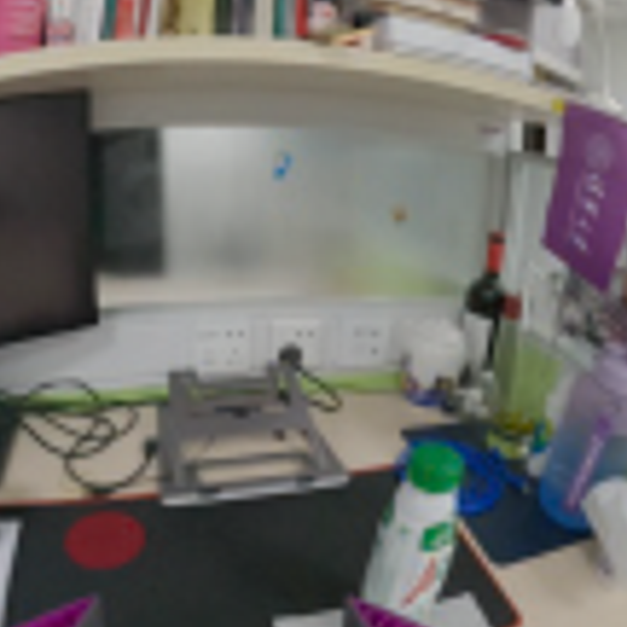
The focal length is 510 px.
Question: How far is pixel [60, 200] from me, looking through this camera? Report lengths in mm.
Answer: 559

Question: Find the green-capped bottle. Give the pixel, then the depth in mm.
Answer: [426, 519], 334mm

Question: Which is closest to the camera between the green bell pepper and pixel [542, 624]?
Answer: not in frame

